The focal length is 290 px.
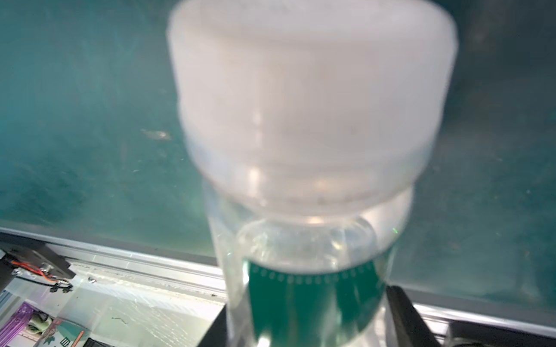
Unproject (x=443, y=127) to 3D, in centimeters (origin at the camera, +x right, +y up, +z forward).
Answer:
(5.8, 1.5, 9.4)

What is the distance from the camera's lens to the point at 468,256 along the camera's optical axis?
13.9 centimetres

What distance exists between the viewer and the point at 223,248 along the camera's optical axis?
0.108 meters

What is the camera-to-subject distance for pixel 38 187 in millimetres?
216

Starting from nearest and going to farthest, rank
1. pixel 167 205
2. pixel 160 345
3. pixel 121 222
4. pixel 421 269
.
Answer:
pixel 421 269, pixel 167 205, pixel 121 222, pixel 160 345

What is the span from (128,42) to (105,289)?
14.06 inches

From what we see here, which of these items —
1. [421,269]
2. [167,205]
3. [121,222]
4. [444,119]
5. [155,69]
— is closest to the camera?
[444,119]

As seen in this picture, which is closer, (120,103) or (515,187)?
(515,187)

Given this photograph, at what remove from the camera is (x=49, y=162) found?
185mm

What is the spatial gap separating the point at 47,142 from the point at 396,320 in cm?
18.7

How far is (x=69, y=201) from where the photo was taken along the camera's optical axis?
21.7cm

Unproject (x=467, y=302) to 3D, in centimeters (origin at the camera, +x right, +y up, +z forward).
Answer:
(11.4, -7.2, 16.8)

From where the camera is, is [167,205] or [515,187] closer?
[515,187]

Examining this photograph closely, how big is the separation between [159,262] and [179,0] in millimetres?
217

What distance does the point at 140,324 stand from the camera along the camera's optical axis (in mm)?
484

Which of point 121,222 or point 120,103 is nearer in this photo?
point 120,103

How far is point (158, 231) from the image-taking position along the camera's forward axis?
213 millimetres

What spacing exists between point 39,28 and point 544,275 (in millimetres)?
239

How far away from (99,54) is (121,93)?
0.054 ft

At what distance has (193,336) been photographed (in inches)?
17.31

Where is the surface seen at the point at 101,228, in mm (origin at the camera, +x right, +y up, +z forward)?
(-130, -37, 236)

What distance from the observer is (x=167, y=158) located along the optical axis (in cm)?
15.0

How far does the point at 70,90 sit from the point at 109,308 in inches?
16.69
